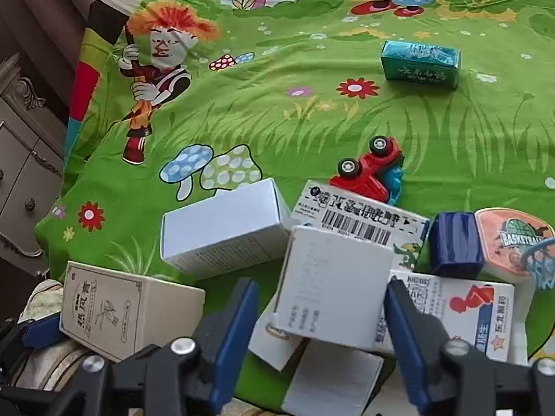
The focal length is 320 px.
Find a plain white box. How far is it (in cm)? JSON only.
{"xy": [237, 228], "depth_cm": 18.3}
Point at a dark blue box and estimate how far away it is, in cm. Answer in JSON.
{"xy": [454, 233], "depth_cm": 14.4}
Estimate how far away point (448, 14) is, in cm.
33.6
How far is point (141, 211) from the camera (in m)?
0.256
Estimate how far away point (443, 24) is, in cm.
32.8
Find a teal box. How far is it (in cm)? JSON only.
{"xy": [431, 64], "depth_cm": 24.6}
